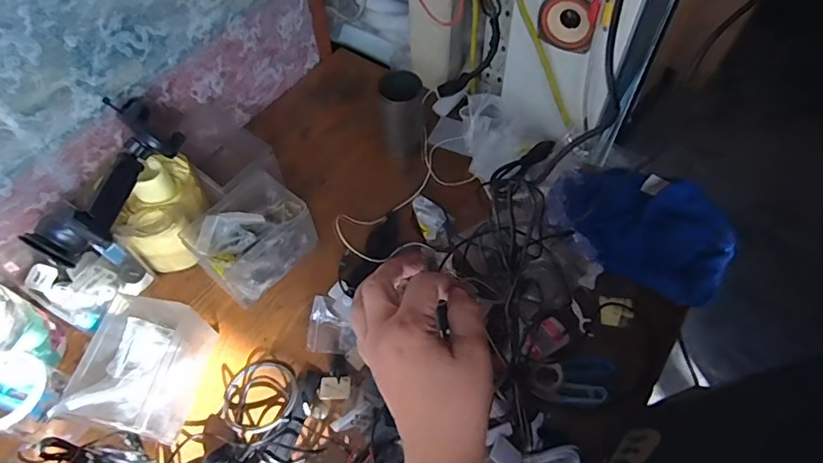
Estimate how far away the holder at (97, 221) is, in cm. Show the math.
Endpoints: (146, 103), (51, 259)
Real size ≈ 21.2 cm
Size in the image = √((146 − 51)² + (259 − 103)²) = 183 px
Focal length ≈ 500 px
Distance = focal length × real size / size in the image = 500 × 21.2 / 183 = 57.9 cm
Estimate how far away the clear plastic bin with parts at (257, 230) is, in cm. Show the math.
Endpoints: (210, 277), (300, 199)
Real size ≈ 15.5 cm
Size in the image = √((300 − 210)² + (277 − 199)²) = 119 px
Distance = focal length × real size / size in the image = 500 × 15.5 / 119 = 65.1 cm
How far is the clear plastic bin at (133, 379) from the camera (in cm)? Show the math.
Endpoints: (164, 299), (116, 428)
Real size ≈ 15.4 cm
Size in the image = √((164 − 116)² + (428 − 299)²) = 138 px
Distance = focal length × real size / size in the image = 500 × 15.4 / 138 = 55.8 cm
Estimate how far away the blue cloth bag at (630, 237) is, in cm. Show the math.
Endpoints: (555, 183), (728, 266)
Real size ≈ 24.5 cm
Size in the image = √((728 − 555)² + (266 − 183)²) = 192 px
Distance = focal length × real size / size in the image = 500 × 24.5 / 192 = 63.8 cm
